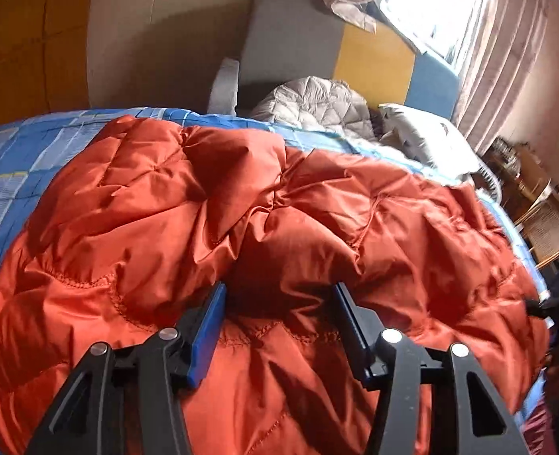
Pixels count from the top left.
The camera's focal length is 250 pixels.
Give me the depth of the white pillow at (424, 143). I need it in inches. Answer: around 26.1 inches
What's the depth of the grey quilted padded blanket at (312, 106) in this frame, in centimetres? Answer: around 71.6 centimetres
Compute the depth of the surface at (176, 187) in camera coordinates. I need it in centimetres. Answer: around 14.1 centimetres
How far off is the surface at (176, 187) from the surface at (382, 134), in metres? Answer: around 0.885 metres
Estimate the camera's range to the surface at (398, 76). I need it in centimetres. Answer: around 85.3 centimetres
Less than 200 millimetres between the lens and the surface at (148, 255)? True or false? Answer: true
